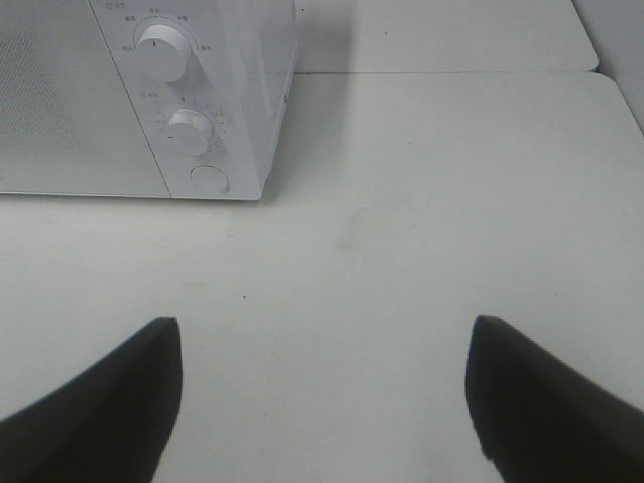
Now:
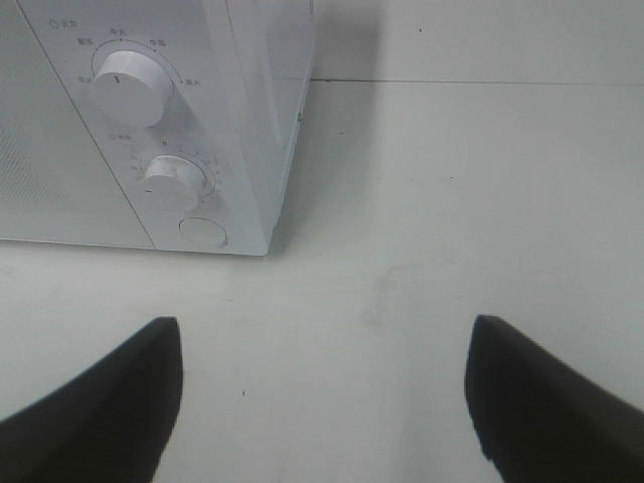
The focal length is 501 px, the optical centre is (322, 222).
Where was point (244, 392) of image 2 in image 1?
[244, 297]
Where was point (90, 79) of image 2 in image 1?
[131, 48]
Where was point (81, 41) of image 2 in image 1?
[127, 18]
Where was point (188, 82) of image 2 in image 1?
[203, 48]
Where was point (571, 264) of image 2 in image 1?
[500, 202]
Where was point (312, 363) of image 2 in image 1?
[297, 276]
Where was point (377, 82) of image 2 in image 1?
[350, 73]
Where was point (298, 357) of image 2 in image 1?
[286, 272]
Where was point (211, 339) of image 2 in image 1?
[218, 262]
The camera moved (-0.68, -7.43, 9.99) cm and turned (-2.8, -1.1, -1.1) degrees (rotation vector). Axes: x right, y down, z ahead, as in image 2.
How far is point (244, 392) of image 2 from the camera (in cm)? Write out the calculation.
In image 1: (244, 297)
Lens distortion: small
Without the rotation = (244, 297) rotated by (2.8, 1.1, 1.1) degrees = (253, 271)
Parallax in y = 271 - 392 = -121 px
Pixels from centre = 271 - 222 = 49 px
Depth = (focal length × move down - pixels from centre × move ahead) / parallax = (501 × (-7.43) - 49 × 9.99) / (-121) = (-3722.43 - 489.51) / (-121) = -4211.94 / (-121) = 34.8 cm
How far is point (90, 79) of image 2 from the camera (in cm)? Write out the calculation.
In image 1: (131, 48)
Lens distortion: small
Without the rotation = (131, 48) rotated by (2.8, 1.1, 1.1) degrees = (142, 18)
Parallax in y = 18 - 79 = -61 px
Pixels from centre = 18 - 222 = -204 px
Depth = (focal length × move down - pixels from centre × move ahead) / parallax = (501 × (-7.43) - (-204) × 9.99) / (-61) = (-3722.43 - (-2037.96)) / (-61) = -1684.47 / (-61) = 27.6 cm
